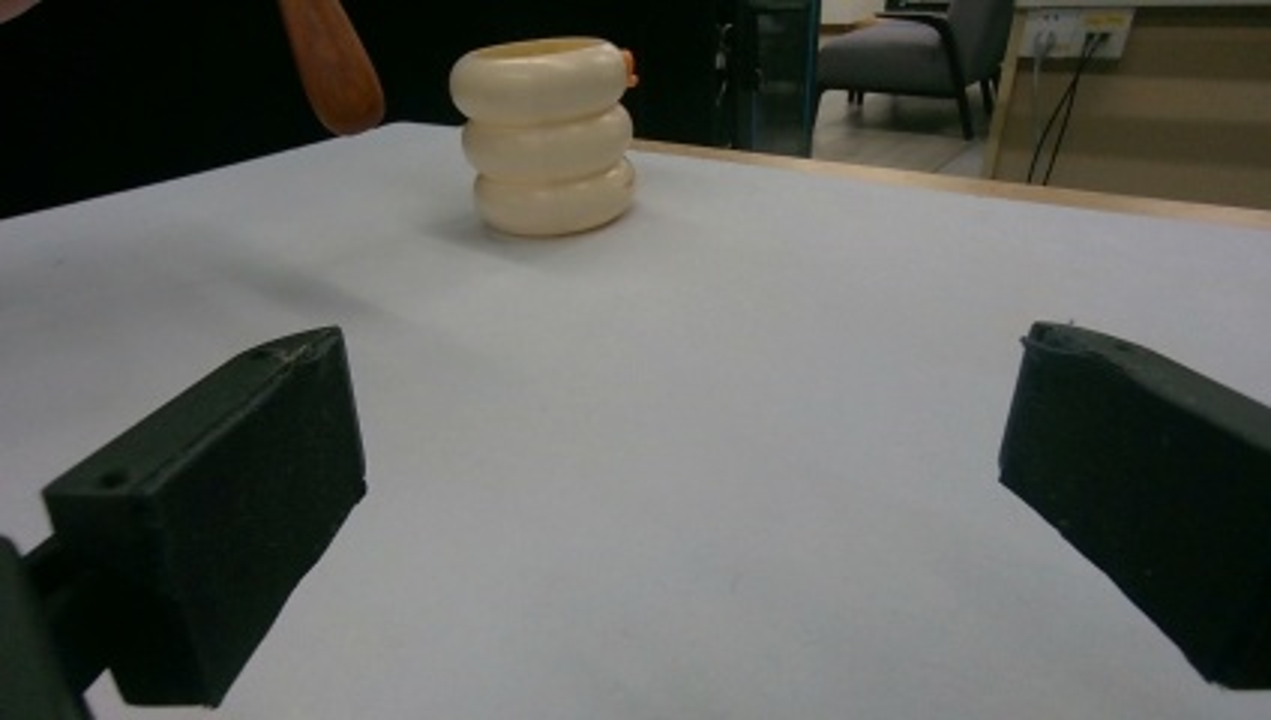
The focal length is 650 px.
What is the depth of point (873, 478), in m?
0.20
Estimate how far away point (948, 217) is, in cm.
37.1
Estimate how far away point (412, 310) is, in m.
0.32
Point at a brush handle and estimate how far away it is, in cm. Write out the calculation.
Position in the image: (334, 61)
Edges: (302, 72), (364, 51)
Apparent size = sqrt((364 - 302)**2 + (72 - 51)**2) = 65 px
Actual size ~ 2.7 cm
Depth = focal length * actual size / apparent size = 650 * 2.7 / 65 = 27.0 cm
